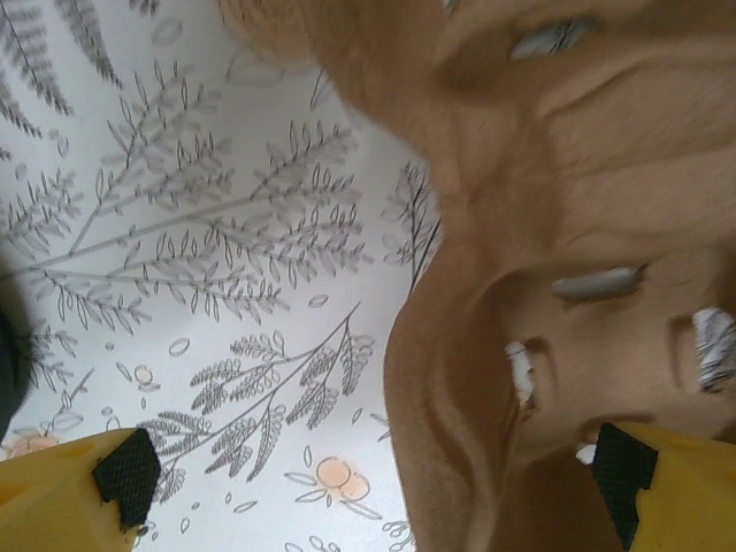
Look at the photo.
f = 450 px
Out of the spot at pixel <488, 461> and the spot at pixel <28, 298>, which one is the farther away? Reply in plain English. Of the spot at pixel <488, 461> and the spot at pixel <28, 298>, the one with the larger depth is the spot at pixel <28, 298>.
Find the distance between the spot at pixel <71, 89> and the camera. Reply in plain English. The spot at pixel <71, 89> has a depth from the camera of 12.8 centimetres.
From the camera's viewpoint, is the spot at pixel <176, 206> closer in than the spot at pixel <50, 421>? yes
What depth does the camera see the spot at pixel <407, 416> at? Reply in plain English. From the viewpoint of this photo, the spot at pixel <407, 416> is 8.1 centimetres away.
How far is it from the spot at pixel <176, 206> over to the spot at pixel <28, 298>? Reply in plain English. Between the spot at pixel <176, 206> and the spot at pixel <28, 298>, the distance is 6.2 centimetres.
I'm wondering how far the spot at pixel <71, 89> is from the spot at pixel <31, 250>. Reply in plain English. Measured in 3D, the distance from the spot at pixel <31, 250> to the spot at pixel <71, 89> is 5.1 centimetres.
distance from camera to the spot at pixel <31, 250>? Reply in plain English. The camera is separated from the spot at pixel <31, 250> by 14.0 centimetres.
